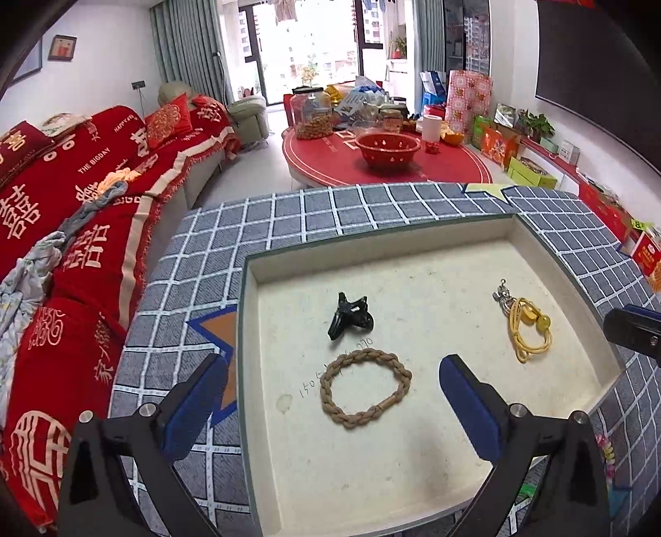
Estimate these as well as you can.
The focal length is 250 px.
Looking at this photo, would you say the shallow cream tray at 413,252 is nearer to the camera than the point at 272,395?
No
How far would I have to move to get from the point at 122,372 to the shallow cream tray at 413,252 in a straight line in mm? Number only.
307
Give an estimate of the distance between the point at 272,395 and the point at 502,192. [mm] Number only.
419
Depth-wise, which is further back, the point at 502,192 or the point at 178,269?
point at 502,192
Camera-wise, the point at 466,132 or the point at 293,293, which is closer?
point at 293,293
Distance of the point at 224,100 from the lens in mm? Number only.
2225
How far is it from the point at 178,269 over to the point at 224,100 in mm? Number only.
3097
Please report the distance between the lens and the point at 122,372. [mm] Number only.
169
